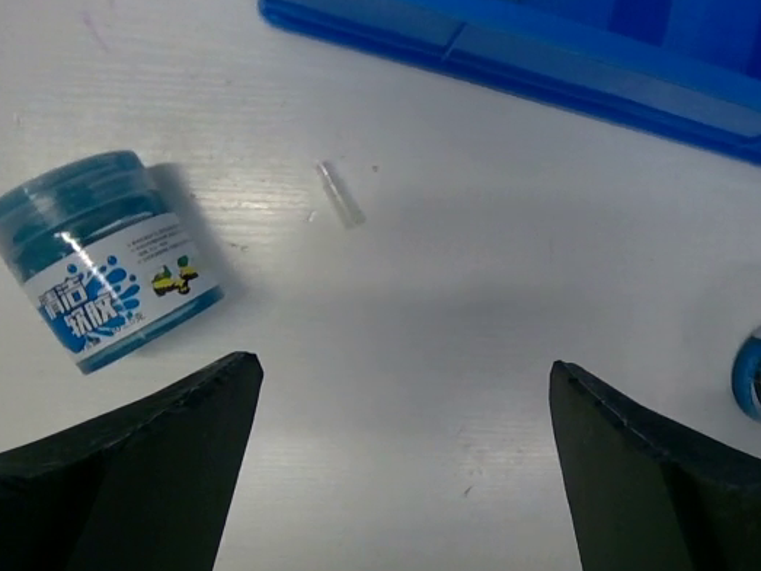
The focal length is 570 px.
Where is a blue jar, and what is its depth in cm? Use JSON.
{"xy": [111, 271], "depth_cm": 20.9}
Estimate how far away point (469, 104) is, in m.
0.28
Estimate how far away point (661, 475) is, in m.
0.08
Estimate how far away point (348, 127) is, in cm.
27.6
